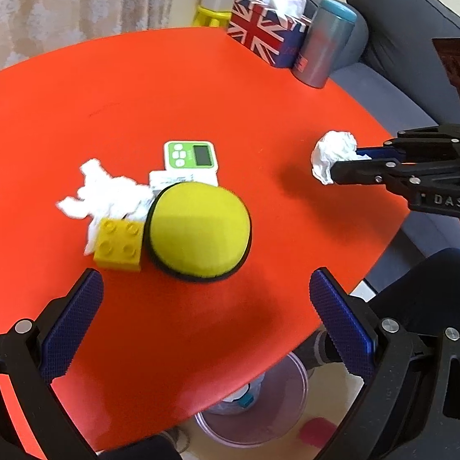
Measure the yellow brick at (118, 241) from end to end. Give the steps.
Real size ≈ 3.5 cm
Opposite edges: (116, 269), (120, 219)
Size in the image = sqrt((120 - 116)^2 + (269 - 219)^2) = 50 px
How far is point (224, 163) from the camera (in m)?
0.24
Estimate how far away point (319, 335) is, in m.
0.48
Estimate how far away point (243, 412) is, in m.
0.43
